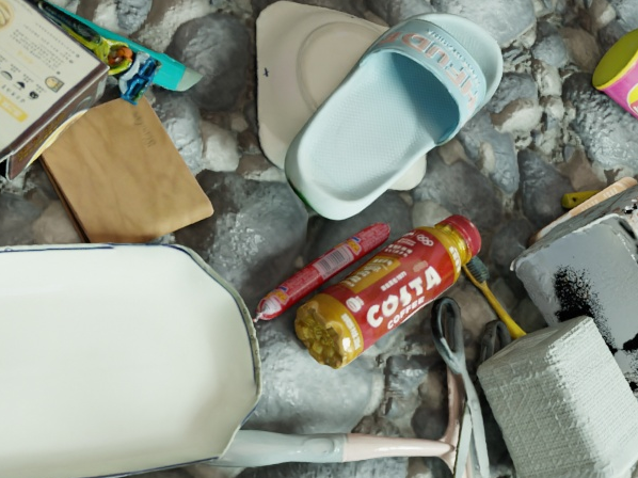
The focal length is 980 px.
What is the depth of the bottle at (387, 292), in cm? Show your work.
Opposite edges: (307, 349), (473, 225)
Real size ~ 16.6 cm
Apparent size = sqrt((473 - 307)**2 + (349 - 225)**2) = 207 px
Distance from the camera = focal length * real size / apparent size = 980 * 16.6 / 207 = 78.6 cm
